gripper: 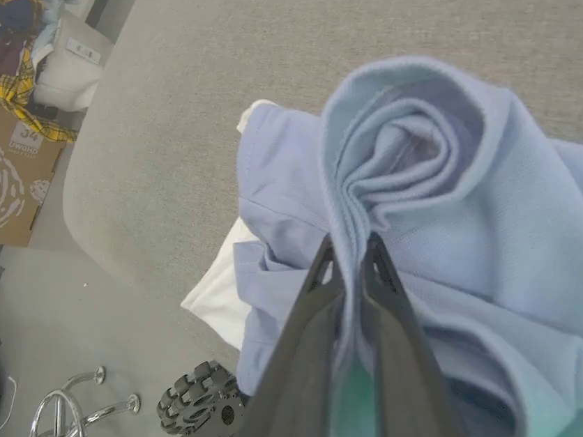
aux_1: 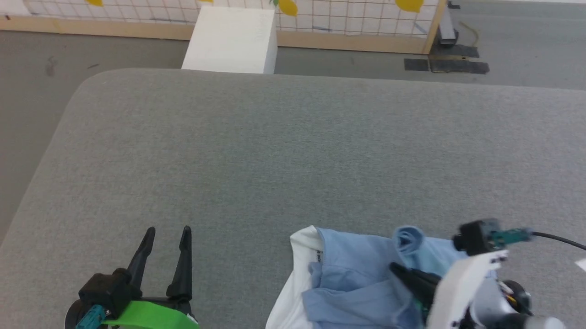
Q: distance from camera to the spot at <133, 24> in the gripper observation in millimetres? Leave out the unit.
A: 460
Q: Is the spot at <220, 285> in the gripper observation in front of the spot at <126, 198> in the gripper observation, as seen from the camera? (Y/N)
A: Y.
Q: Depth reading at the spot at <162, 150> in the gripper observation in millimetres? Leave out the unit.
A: 333
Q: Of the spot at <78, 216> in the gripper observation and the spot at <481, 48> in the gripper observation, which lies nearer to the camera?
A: spot at <481, 48> in the gripper observation
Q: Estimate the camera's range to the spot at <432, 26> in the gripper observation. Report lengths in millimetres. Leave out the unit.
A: 178
